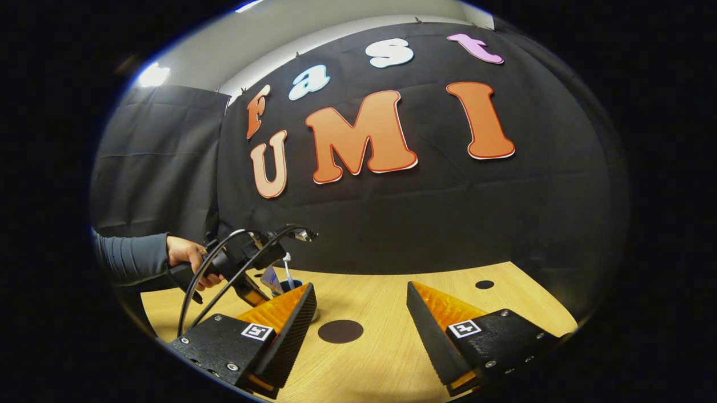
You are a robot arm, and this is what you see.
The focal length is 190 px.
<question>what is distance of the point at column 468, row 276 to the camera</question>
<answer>about 16.3 inches</answer>
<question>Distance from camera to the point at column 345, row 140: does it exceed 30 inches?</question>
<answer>no</answer>
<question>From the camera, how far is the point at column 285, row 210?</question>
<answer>about 27.9 inches</answer>
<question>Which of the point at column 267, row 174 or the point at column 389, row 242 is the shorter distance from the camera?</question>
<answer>the point at column 389, row 242</answer>
